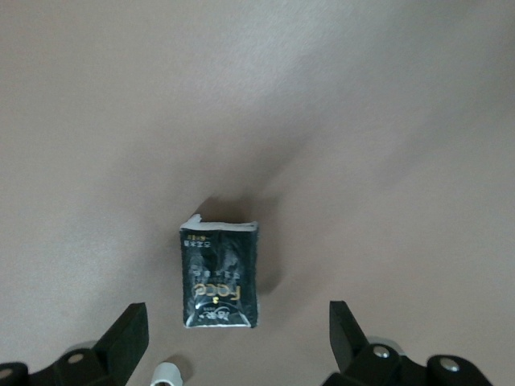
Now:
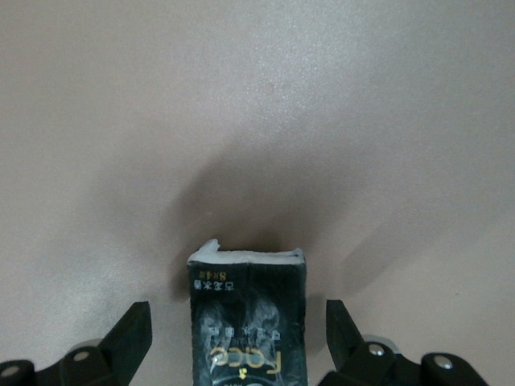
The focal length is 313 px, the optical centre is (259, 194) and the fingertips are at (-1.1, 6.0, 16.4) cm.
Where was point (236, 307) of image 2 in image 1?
[211, 257]
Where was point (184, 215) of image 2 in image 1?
[176, 196]
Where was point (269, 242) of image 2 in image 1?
[235, 215]
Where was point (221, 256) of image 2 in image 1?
[202, 225]
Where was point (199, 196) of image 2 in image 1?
[187, 183]
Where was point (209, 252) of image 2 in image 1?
[194, 222]
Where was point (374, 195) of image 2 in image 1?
[314, 173]
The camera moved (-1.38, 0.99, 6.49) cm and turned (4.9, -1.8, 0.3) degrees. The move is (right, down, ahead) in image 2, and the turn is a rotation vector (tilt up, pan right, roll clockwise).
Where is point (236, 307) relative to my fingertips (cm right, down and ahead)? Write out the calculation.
Same point in image 1: (211, 257)
Lens distortion: small
With the camera's turn undone = (211, 257) rotated by (-4.9, 1.8, -0.3) degrees = (221, 285)
Shift in y = 285 - 307 = -22 px
Pixels from centre = 285 - 194 = 91 px
Depth = (focal length × move down - pixels from centre × move ahead) / shift = (313 × 0.99 - 91 × 6.49) / (-22) = (309.87 - 590.59) / (-22) = -280.72 / (-22) = 12.8 cm
Right of the camera = (x - centre x) × depth / focal length = (236 - 259) × 12.8 / 313 = -0.9 cm
Down from the camera = (y - centre y) × depth / focal length = (307 - 194) × 12.8 / 313 = 4.6 cm
From the fingertips = (right, down, depth) - fingertips = (-0.9, 4.6, 12.8) - (-1.1, 6.0, 16.4) = (0.2, -1.4, -3.6) cm
Between the fingers? maybe
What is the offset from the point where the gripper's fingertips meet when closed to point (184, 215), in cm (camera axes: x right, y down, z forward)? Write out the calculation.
Same point in image 1: (176, 196)
Lens distortion: small
With the camera's turn undone = (176, 196) rotated by (-4.9, 1.8, -0.3) degrees = (186, 223)
Shift in y = 223 - 215 = 8 px, too small to triangulate
Depth by eye ≈ 15.5 cm
Right of the camera = (x - centre x) × depth / focal length = (184 - 259) × 15.5 / 313 = -3.7 cm
Down from the camera = (y - centre y) × depth / focal length = (215 - 194) × 15.5 / 313 = 1.0 cm
From the fingertips = (right, down, depth) - fingertips = (-3.7, 1.0, 15.5) - (-1.1, 6.0, 16.4) = (-2.6, -5.0, -0.9) cm
Between the fingers? no
